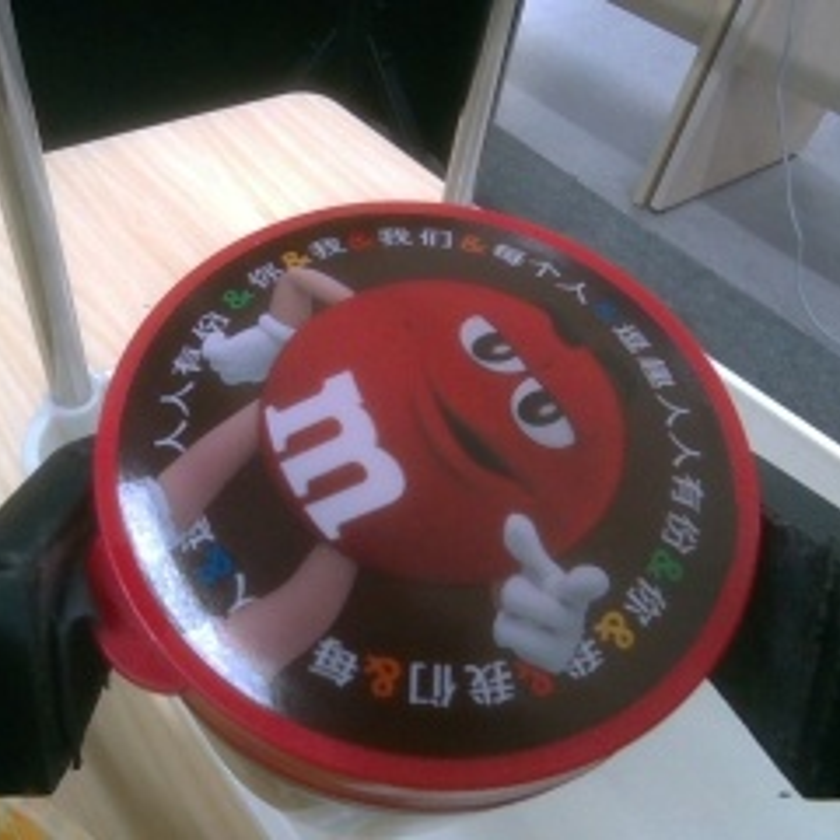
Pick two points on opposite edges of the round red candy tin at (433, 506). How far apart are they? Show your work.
Real span ~ 6.5 cm
Edges: (98, 487), (755, 526)
Apparent span = sqrt((755 - 98)**2 + (526 - 487)**2) = 658 px
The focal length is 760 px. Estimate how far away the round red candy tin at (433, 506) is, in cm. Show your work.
Depth = focal length * real span / apparent span = 760 * 6.5 / 658 = 7.5 cm
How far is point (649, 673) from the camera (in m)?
0.07
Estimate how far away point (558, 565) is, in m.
0.07
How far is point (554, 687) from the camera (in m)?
0.07
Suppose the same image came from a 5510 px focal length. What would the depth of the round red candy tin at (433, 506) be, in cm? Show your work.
Depth = focal length * real span / apparent span = 5510 * 6.5 / 658 = 54.4 cm
